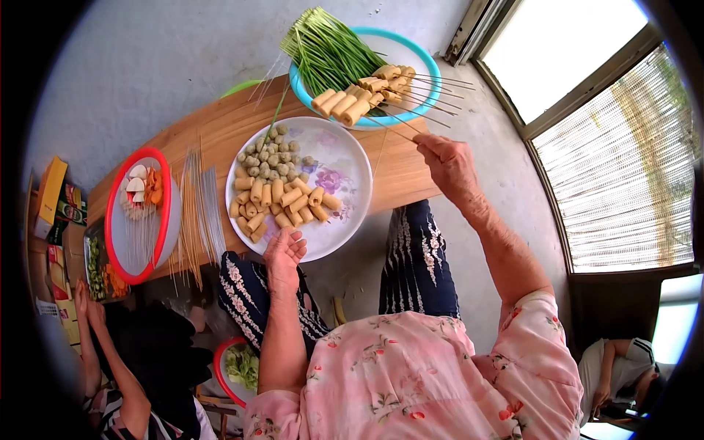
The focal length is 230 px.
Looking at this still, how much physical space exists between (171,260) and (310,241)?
430 mm

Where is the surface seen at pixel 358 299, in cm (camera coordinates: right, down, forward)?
(-2.6, 30.3, 77.8)

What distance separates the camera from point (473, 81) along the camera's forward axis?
100.2cm

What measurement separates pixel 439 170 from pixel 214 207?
1.717ft

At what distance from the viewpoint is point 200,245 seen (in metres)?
0.47

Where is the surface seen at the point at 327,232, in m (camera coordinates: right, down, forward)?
(-0.086, 0.038, 0.502)

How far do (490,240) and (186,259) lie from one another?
0.68 meters

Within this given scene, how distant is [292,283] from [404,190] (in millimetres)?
343

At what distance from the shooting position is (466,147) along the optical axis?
0.26 metres

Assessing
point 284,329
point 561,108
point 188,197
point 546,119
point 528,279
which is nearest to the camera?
point 528,279

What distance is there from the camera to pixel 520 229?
3.005 feet

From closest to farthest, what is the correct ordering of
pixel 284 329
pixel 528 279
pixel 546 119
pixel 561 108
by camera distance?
pixel 528 279 < pixel 284 329 < pixel 561 108 < pixel 546 119

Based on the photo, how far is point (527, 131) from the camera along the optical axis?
0.95 m

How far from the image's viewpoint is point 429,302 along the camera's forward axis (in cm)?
44.6

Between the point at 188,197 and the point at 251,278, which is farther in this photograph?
the point at 188,197

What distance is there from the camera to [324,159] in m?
0.54

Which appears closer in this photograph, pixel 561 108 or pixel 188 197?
pixel 188 197

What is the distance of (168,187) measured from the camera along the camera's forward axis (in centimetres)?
36.3

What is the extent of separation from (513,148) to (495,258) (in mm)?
994

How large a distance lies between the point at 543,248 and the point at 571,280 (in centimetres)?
33.0

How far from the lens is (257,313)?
1.117 ft

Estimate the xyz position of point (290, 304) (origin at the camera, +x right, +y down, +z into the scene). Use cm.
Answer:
(-13.3, 15.8, 36.4)

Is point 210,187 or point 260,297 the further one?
point 210,187
